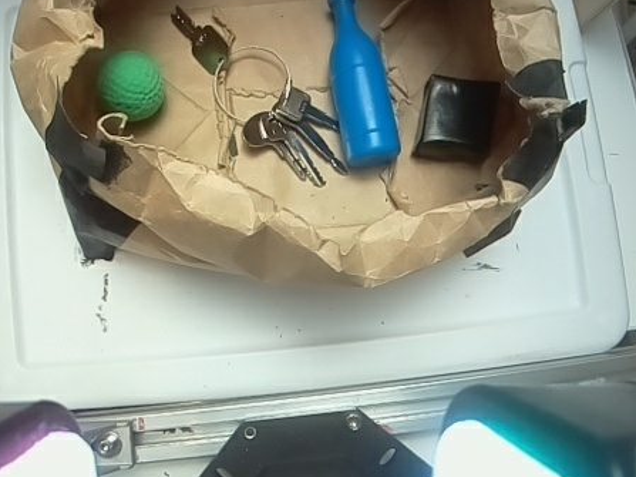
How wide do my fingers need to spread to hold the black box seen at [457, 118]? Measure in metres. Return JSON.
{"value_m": 0.043}
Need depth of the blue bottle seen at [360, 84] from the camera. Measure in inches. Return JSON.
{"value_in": 11.0}
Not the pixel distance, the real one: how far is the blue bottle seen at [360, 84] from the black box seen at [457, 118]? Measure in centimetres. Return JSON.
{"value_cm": 6.2}
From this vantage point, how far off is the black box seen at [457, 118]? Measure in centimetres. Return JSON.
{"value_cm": 27.9}
